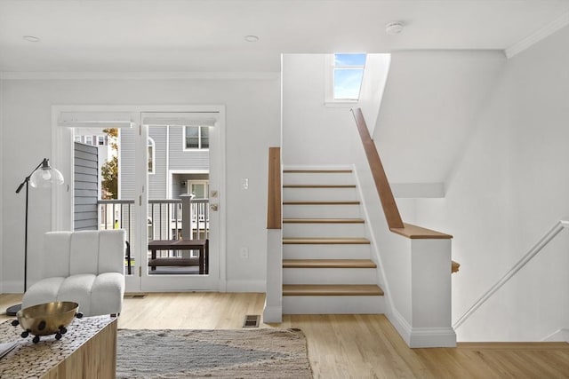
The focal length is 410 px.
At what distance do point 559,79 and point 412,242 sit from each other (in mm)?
1823

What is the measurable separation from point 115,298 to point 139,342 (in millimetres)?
466

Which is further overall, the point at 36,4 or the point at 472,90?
the point at 472,90

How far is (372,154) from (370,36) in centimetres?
120

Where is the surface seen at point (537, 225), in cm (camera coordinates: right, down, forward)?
(219, 31, 358)

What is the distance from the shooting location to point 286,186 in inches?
206

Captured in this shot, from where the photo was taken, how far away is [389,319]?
3.58 m

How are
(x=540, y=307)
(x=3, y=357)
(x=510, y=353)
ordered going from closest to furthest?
(x=3, y=357)
(x=510, y=353)
(x=540, y=307)

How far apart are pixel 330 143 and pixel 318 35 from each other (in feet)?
8.81

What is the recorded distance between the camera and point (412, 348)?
9.84 feet

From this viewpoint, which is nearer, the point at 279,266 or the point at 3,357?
the point at 3,357

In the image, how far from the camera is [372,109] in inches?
187

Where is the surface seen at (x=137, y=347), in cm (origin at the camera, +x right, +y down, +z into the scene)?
(-106, 114, 297)

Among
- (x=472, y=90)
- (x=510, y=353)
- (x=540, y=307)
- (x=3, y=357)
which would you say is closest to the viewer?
(x=3, y=357)

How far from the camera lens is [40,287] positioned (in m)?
3.29

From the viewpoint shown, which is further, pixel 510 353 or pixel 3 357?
pixel 510 353

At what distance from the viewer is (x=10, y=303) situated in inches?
168

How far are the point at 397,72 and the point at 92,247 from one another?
3.31m

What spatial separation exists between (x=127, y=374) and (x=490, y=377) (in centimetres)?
221

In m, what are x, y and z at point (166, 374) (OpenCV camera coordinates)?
(-0.73, 1.14, 2.55)

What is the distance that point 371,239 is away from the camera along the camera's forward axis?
428 centimetres

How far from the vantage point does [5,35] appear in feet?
11.6

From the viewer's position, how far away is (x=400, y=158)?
5109 mm
